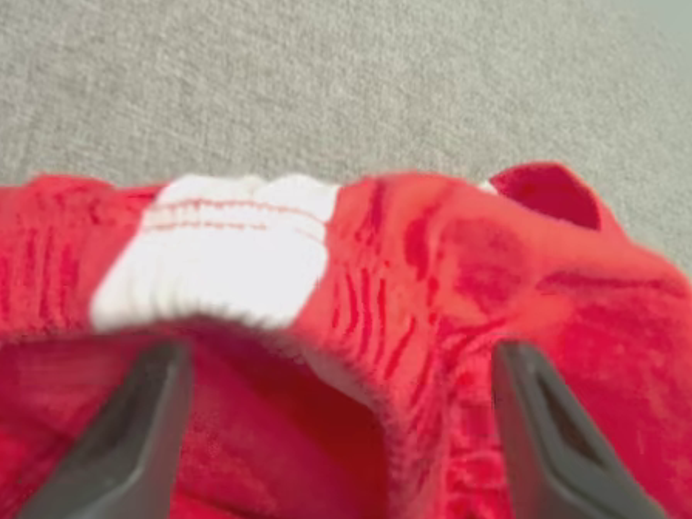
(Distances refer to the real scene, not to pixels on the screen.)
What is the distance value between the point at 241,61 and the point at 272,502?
99mm

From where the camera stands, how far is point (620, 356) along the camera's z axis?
0.12 meters

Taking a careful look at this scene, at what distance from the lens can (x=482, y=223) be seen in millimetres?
105

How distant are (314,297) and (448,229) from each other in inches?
1.04

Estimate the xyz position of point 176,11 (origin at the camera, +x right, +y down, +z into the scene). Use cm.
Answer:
(-3.6, -5.2, 16.2)

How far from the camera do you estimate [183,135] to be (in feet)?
0.49

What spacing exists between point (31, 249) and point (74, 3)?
79 millimetres

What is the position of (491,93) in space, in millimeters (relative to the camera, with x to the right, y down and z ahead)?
(44, -50, 233)

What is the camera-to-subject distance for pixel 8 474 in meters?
0.10

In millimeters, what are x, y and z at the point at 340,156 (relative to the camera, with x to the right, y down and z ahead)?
(-1, -24, 178)

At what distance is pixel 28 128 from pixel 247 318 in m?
0.07

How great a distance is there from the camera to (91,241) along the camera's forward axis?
0.09 metres

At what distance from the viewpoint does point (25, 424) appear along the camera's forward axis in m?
0.10

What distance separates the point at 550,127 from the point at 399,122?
74mm

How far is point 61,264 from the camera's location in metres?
0.08

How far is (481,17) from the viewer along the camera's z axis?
24.9 centimetres

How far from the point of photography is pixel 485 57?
0.784 feet
